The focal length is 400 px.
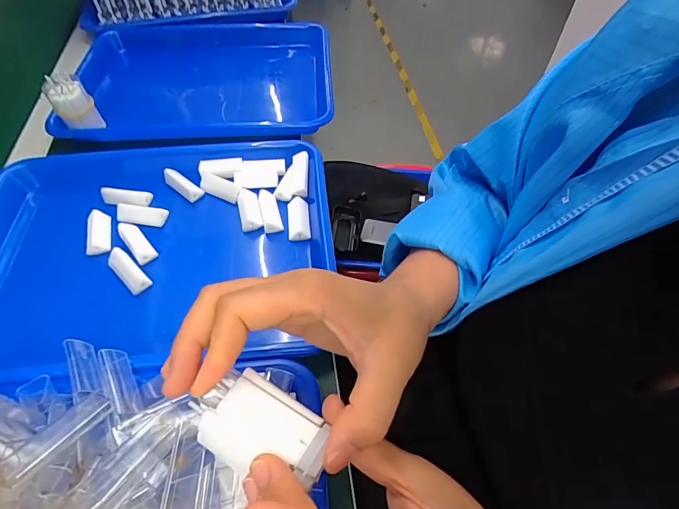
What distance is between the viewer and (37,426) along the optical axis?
264 millimetres

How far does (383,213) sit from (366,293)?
565 mm

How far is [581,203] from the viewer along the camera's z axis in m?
0.20

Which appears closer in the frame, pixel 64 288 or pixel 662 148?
pixel 662 148

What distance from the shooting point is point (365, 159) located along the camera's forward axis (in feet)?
8.08

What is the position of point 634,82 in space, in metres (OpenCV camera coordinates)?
(0.127, -0.074, 0.172)

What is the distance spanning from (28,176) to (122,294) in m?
0.19

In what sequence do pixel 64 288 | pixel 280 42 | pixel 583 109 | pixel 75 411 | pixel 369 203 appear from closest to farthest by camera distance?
pixel 583 109, pixel 75 411, pixel 64 288, pixel 280 42, pixel 369 203

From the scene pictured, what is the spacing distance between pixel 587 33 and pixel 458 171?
1.25 m

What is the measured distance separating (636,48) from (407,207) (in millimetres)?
596

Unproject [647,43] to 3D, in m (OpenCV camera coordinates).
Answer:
(0.130, -0.089, 0.169)

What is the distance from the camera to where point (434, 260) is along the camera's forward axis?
0.27 m

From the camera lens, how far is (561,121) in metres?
0.21

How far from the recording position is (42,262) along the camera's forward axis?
38.0cm

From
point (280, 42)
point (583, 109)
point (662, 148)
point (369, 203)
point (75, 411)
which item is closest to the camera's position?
point (662, 148)

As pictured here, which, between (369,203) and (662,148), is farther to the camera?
(369,203)

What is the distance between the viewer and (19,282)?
369 mm

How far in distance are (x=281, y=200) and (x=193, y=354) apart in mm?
255

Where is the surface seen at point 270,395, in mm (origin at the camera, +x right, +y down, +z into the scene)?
(-32, 66, 188)

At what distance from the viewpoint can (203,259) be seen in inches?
15.09

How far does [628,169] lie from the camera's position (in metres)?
0.18

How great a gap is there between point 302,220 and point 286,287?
0.21 metres

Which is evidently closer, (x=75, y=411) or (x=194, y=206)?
(x=75, y=411)
